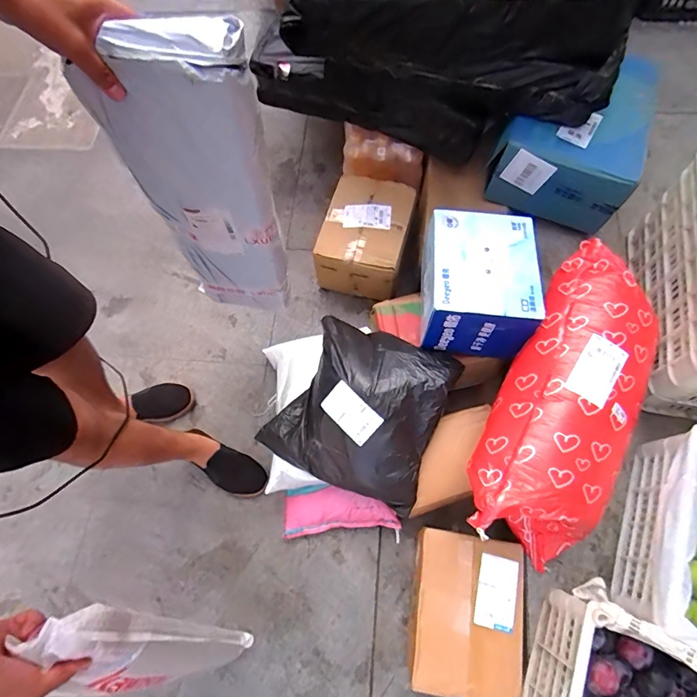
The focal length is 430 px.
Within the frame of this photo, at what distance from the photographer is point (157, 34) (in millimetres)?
439

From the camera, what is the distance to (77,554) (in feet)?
3.435

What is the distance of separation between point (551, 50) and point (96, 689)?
50.96 inches

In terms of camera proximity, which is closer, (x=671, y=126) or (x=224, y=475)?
(x=224, y=475)

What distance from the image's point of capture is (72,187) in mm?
1466

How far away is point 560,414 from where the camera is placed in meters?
0.765

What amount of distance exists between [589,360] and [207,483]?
0.909 metres

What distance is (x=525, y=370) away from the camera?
84.2 cm

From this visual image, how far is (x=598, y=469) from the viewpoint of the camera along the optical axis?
74.3 centimetres

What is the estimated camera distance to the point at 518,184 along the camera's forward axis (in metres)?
1.052

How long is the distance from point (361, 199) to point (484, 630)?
1032mm

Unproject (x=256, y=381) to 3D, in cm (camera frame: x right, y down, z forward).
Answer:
(-25.1, 9.0, 117.0)

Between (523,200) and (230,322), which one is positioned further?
(230,322)

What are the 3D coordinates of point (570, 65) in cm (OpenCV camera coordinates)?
(46.0, -58.8, 89.4)

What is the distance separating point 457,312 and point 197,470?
0.754m

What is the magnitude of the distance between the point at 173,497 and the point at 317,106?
109.3 centimetres

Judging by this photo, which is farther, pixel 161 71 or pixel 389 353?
pixel 389 353

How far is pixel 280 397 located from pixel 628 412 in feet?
2.400

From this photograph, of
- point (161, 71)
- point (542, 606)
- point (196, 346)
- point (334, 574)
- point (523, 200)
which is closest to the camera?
point (161, 71)

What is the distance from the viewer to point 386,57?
97.1cm

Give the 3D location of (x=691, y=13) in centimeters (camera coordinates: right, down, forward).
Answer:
(102.4, -99.9, 128.4)

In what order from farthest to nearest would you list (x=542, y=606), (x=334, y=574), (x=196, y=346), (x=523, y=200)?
1. (x=196, y=346)
2. (x=523, y=200)
3. (x=334, y=574)
4. (x=542, y=606)

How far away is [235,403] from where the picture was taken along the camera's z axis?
1.156m
